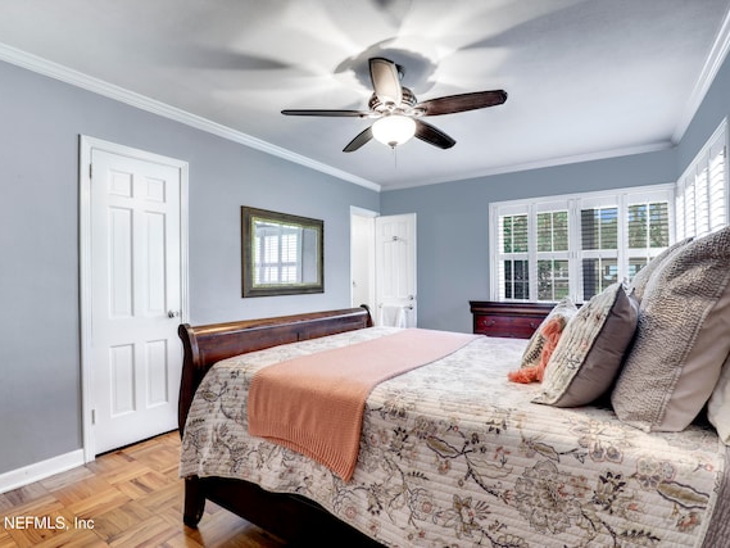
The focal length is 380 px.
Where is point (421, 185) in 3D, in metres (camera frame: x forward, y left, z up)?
(5.25, -0.78, 1.23)

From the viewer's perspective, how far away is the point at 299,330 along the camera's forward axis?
7.97 feet

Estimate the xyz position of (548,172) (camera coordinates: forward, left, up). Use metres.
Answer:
(4.41, -2.13, 1.18)

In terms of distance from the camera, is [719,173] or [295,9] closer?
[295,9]

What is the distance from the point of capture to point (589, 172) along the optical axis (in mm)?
4192

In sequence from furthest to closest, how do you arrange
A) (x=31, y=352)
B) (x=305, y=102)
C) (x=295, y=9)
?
1. (x=305, y=102)
2. (x=31, y=352)
3. (x=295, y=9)

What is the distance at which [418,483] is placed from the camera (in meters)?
1.18

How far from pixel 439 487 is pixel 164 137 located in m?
3.12

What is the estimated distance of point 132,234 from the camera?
280cm

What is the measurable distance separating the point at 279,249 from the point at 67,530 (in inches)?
105

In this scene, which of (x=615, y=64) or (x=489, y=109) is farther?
(x=489, y=109)

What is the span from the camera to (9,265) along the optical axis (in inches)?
87.5

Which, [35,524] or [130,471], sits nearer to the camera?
[35,524]

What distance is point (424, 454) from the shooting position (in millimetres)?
1183

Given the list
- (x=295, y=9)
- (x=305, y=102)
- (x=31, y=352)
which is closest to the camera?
(x=295, y=9)

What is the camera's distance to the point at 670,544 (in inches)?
34.5

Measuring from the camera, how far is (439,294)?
16.6ft

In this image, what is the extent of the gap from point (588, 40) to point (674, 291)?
1.77m

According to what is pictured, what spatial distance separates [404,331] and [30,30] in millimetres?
2798

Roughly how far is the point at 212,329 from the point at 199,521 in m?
0.96

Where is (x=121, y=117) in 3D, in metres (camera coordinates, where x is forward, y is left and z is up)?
(2.74, 1.77, 1.13)

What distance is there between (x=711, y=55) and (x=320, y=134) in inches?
110

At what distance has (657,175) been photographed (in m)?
3.87
